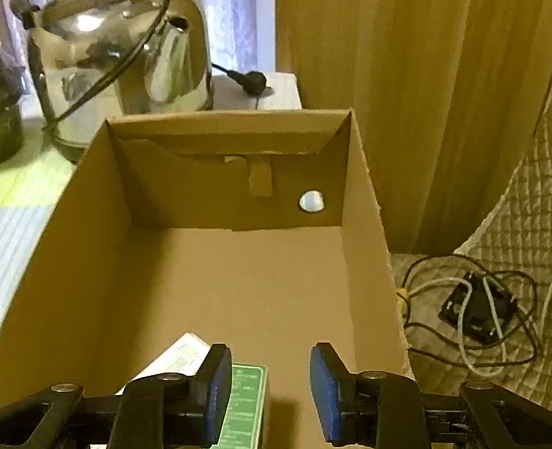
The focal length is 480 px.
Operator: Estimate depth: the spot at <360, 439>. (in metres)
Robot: 0.098 m or so.
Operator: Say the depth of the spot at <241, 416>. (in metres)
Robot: 0.269 m, roughly.
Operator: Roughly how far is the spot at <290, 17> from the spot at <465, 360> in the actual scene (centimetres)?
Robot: About 59.8 cm, straight-line.
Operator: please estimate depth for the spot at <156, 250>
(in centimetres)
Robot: It's about 44.7 cm away.
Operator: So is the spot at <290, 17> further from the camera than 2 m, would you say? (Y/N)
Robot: N
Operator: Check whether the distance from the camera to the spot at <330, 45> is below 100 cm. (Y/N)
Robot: Y
